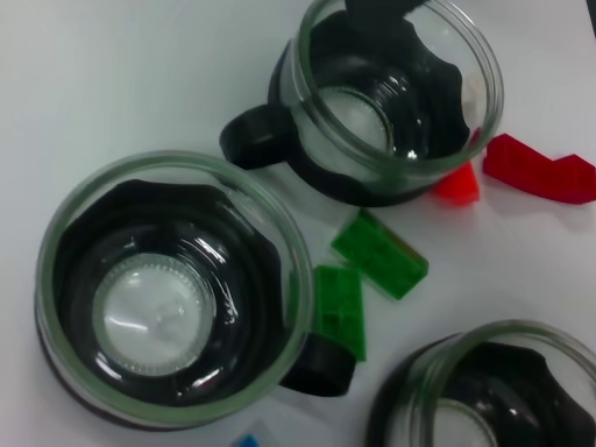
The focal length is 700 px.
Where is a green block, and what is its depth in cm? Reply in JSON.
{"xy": [367, 242], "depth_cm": 25.5}
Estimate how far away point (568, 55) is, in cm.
32.8
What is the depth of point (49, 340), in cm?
17.7
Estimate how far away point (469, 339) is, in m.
0.208
